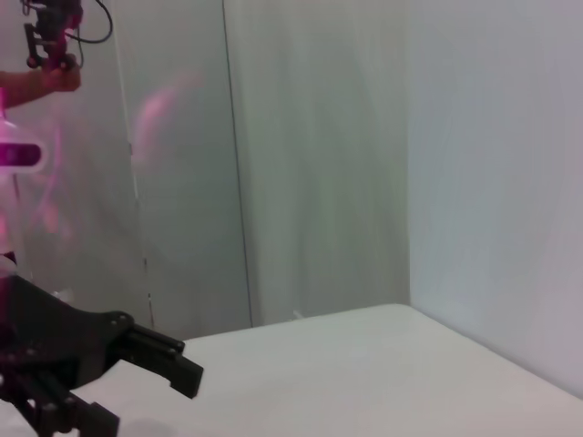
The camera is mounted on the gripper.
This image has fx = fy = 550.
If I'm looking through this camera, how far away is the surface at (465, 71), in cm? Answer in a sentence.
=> The z-distance from the camera to the surface at (465, 71) is 64.0 cm.
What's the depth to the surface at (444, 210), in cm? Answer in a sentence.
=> The distance from the camera to the surface at (444, 210) is 71.7 cm.
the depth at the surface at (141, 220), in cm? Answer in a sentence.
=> Along the camera's viewing axis, the surface at (141, 220) is 165.2 cm out.
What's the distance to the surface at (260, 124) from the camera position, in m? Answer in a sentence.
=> Seen from the camera, the surface at (260, 124) lies at a depth of 1.417 m.
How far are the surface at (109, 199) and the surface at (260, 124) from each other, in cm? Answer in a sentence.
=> The distance of the surface at (109, 199) from the surface at (260, 124) is about 53.4 cm.
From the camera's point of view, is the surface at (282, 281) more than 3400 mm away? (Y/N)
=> N.
